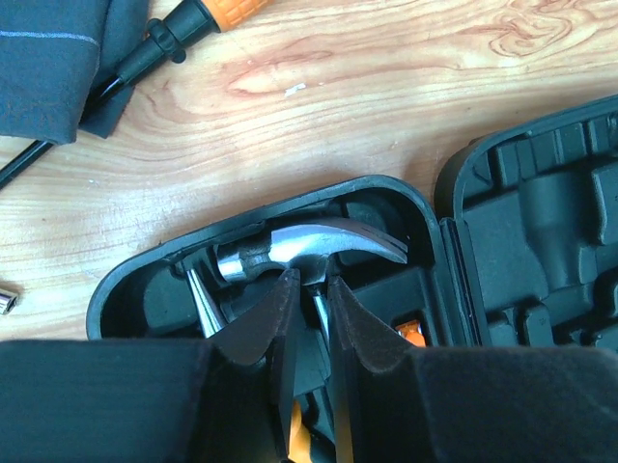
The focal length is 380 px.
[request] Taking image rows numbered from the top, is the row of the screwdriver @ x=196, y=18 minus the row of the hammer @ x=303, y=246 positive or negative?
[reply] Negative
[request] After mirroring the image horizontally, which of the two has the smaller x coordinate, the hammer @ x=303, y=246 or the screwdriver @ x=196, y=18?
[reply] The hammer
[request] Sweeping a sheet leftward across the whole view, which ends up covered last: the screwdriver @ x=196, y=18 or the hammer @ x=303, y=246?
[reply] The screwdriver
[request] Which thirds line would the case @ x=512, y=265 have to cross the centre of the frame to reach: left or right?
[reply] Left
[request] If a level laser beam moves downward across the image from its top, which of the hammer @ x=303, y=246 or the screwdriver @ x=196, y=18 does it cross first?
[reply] The screwdriver
